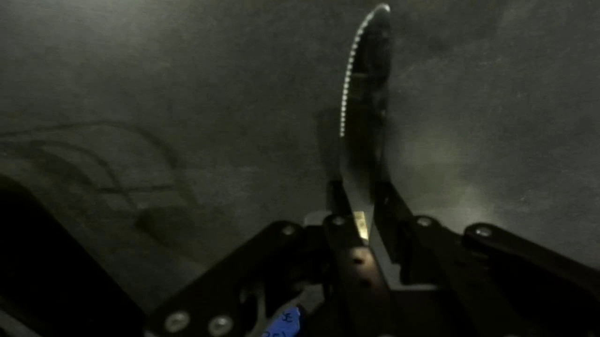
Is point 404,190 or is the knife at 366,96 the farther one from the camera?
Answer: point 404,190
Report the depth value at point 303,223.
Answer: 7.3 in
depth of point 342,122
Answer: 5.6 in
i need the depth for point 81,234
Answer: 7.5 in
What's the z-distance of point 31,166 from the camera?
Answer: 6.2 in
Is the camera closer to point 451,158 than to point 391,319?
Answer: no
